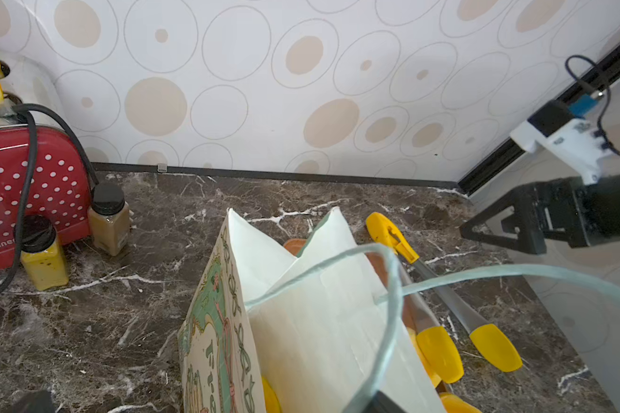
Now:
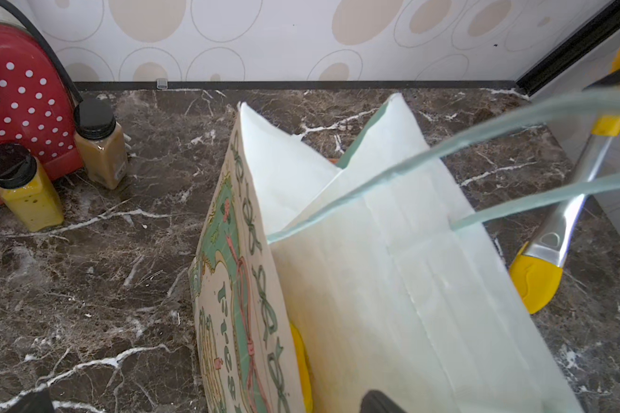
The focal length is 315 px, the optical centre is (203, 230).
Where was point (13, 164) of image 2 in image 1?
[35, 232]
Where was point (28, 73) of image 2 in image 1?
[60, 162]
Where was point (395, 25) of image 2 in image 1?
[354, 135]
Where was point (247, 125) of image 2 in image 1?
[233, 223]
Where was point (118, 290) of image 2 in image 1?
[113, 348]
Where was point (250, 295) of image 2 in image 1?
[232, 347]
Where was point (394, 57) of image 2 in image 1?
[355, 158]
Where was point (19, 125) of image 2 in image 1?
[44, 200]
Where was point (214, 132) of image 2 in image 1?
[204, 211]
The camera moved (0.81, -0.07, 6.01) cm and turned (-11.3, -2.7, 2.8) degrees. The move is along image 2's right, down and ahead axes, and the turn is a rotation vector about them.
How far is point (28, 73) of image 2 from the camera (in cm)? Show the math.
In image 1: (60, 162)
Lens distortion: small, but non-square pixels can throw off triangulation
Estimated depth ≈ 28.8 cm
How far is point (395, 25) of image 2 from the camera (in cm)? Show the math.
In image 1: (354, 135)
Lens distortion: small, but non-square pixels can throw off triangulation
Estimated depth ≈ 51.2 cm
